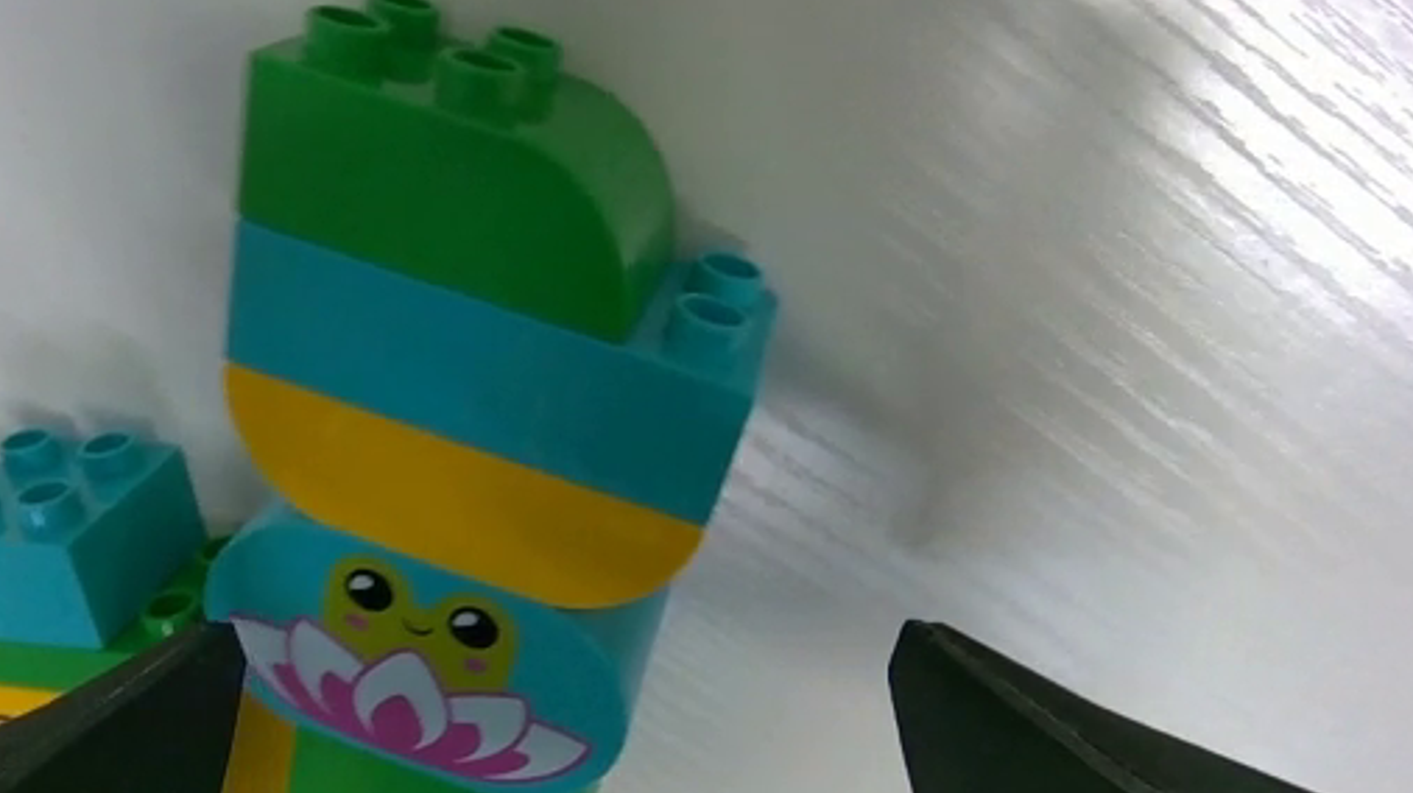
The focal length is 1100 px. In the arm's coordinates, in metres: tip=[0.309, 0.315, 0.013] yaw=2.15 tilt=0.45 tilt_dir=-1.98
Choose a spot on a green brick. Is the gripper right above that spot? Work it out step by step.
Green brick: at (467, 168)
Where the gripper would land: (563, 636)
Offset right in the picture ≈ -0.007 m
Offset up in the picture ≈ 0.063 m
Picture right, in the arm's axes = (cos(yaw), sin(yaw)) = (cos(2.15), sin(2.15)) = (-0.547, 0.837)
Picture up, in the arm's axes = (-sin(yaw), cos(yaw)) = (-0.837, -0.547)
Move = offset right × picture right + offset up × picture up = -0.007 × (-0.547, 0.837) + 0.063 × (-0.837, -0.547) = (-0.049, -0.040) m
Goal = tip + move = (0.309, 0.315) + (-0.049, -0.040) = (0.260, 0.275) m
Distance to move = √((-0.049)² + (-0.040)²) = 0.063 m
Lined up (within 0.02 m)? 0.063 ≥ 0.02, so no
